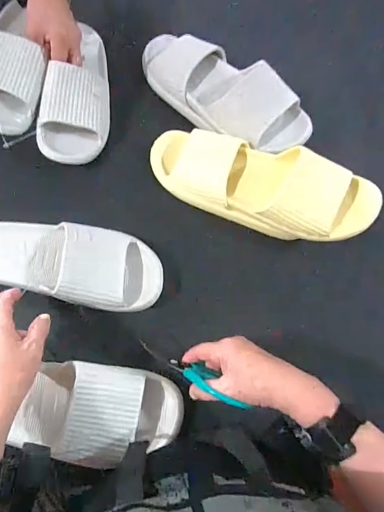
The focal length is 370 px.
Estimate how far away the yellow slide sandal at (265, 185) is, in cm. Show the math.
Endpoints: (151, 168), (382, 207)
True size ~ 33.5 cm
Apparent size = sqrt((382 - 151)**2 + (207 - 168)**2) = 234 px
Distance from the camera = focal length * true size / apparent size = 370 * 33.5 / 234 = 53.0 cm
